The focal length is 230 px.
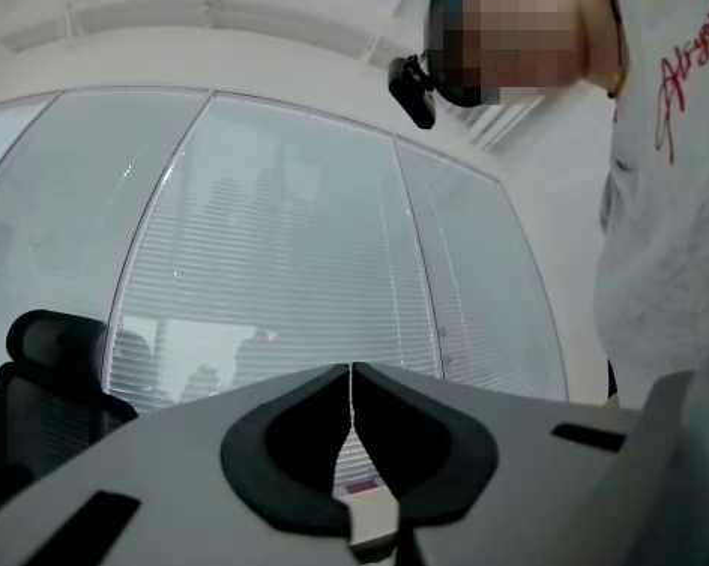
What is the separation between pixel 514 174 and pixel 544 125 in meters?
0.538

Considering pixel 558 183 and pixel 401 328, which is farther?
pixel 558 183

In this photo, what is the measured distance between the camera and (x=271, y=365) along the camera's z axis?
621 mm

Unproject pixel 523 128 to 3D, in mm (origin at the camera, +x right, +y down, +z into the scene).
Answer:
(1591, -1404, 1534)

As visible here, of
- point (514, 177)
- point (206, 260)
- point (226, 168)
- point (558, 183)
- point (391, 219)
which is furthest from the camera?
point (514, 177)

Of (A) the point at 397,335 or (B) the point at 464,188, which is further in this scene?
(B) the point at 464,188

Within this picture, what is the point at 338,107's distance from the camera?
114.7 centimetres

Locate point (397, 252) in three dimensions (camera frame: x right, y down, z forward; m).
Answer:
(0.180, -0.125, 0.932)

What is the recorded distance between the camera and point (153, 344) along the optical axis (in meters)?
0.503

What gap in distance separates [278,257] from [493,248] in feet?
3.947

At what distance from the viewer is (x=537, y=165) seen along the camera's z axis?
4.810 ft

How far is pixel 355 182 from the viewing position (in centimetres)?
98.0

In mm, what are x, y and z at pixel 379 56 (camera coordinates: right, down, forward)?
(235, -2058, 1480)

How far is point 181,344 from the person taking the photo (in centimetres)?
53.7

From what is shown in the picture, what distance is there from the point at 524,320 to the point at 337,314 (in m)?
1.110

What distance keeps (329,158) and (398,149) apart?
19.74 inches

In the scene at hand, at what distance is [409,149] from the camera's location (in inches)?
49.50

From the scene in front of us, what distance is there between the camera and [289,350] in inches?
25.77

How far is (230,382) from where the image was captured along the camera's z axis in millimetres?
564

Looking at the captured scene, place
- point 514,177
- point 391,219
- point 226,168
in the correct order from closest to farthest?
point 226,168
point 391,219
point 514,177

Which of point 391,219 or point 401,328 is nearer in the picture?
point 401,328

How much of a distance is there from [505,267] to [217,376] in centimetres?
147.8

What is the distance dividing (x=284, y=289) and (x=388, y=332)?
386mm
